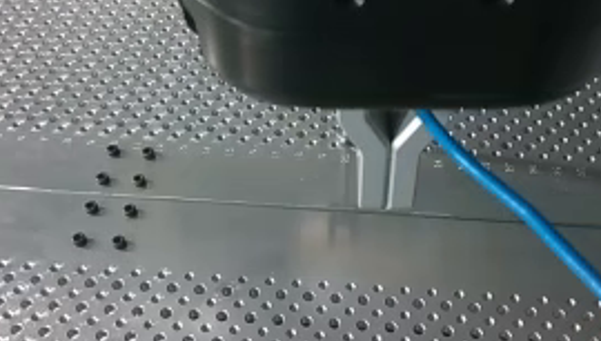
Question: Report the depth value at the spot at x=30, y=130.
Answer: Approx. 60.6 centimetres.

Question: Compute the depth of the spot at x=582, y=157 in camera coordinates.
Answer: Approx. 57.2 centimetres.

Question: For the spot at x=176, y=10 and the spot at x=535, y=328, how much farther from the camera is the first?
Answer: Approx. 23.6 centimetres.

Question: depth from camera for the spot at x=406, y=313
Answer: Approx. 48.5 centimetres.

